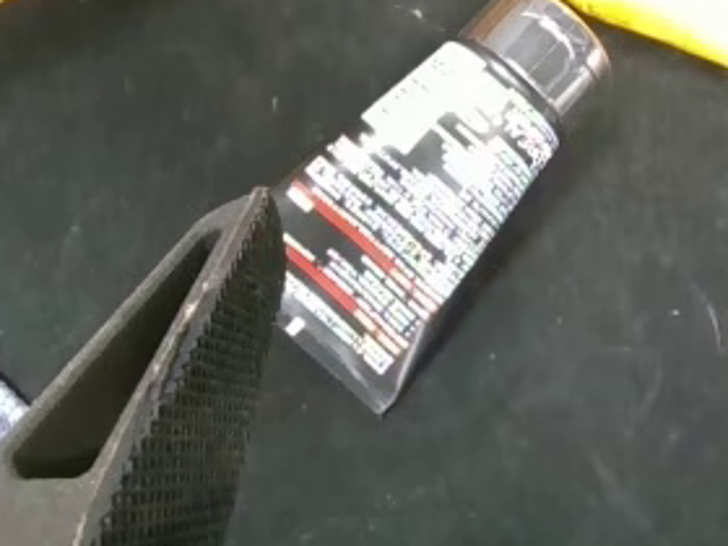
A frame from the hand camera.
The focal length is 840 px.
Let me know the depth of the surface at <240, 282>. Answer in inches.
4.2 in
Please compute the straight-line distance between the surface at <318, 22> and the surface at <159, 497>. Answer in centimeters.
23.0 cm
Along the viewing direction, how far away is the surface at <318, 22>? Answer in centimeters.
28.9 cm
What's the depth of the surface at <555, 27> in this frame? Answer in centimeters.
24.8 cm
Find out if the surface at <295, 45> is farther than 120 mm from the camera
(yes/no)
yes
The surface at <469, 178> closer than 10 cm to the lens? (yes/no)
no
